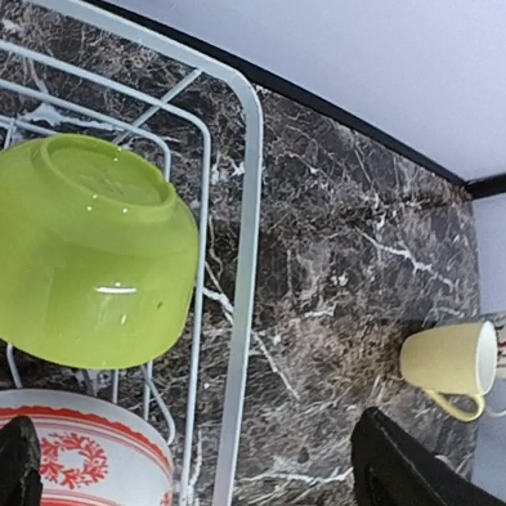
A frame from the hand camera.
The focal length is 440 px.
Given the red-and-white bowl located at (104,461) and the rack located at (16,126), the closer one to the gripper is the red-and-white bowl.
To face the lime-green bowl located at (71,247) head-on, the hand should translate 4 cm to the left and 2 cm up.
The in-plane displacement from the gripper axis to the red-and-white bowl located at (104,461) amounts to 3 cm to the left and 5 cm down.
